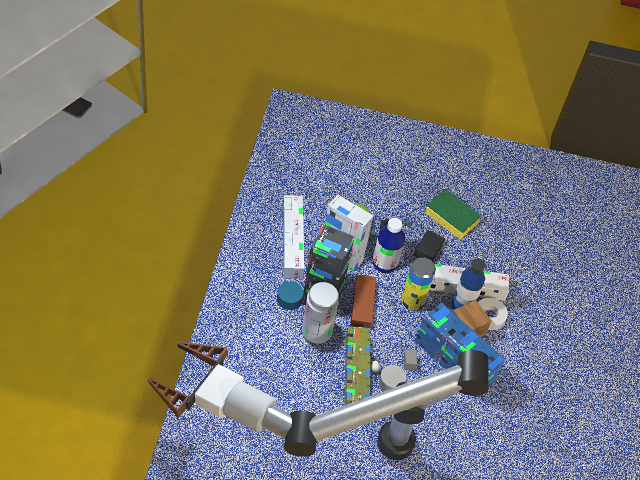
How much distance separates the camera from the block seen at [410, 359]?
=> 2.25 metres
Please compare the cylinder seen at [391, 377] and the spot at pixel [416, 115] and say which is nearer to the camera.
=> the cylinder seen at [391, 377]
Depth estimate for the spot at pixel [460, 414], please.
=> 2.22 metres
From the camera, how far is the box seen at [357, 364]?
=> 2.22 metres
